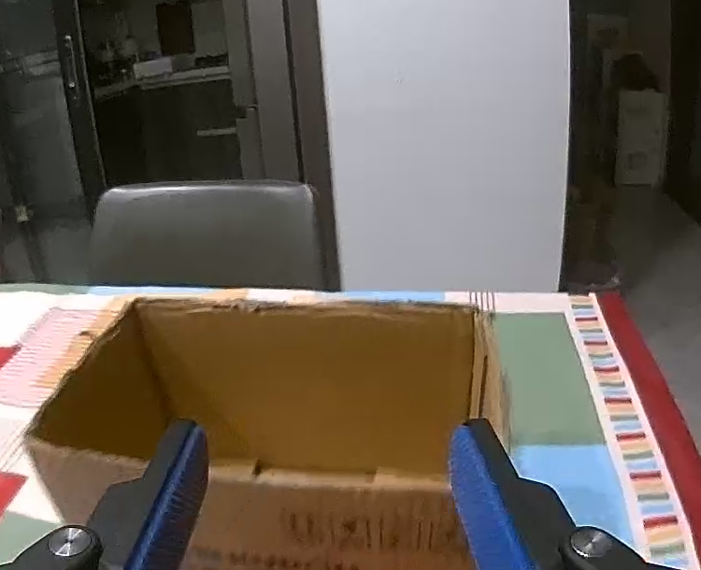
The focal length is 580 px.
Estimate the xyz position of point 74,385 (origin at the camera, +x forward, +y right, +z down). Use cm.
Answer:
(29.7, -15.6, 5.8)

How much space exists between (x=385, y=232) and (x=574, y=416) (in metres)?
1.056

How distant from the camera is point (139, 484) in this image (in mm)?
94

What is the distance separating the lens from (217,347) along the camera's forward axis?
373 millimetres

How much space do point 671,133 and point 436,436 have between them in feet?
10.743

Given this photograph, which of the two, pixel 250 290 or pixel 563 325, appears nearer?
pixel 563 325

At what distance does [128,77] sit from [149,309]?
338.9 centimetres

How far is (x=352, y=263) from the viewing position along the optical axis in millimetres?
1534

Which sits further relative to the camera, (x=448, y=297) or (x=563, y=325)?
(x=448, y=297)

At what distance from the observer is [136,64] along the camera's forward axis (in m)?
3.291

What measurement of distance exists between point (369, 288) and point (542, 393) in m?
1.078

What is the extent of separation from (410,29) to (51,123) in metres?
1.129

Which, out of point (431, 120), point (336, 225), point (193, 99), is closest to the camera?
point (431, 120)

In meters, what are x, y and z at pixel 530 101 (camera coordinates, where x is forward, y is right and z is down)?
(1.273, 0.429, -0.432)

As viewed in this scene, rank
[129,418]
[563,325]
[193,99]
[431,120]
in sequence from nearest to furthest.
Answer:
[129,418] < [563,325] < [431,120] < [193,99]

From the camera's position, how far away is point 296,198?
75.0 cm

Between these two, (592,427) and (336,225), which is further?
(336,225)

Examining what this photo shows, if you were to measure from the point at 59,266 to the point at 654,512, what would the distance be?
1934mm

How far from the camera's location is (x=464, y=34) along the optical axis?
1.224m

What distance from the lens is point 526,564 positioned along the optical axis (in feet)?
0.254

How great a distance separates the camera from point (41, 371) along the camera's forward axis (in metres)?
0.565

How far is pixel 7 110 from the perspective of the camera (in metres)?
1.571

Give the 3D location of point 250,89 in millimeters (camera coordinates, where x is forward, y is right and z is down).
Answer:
(1611, -290, -575)
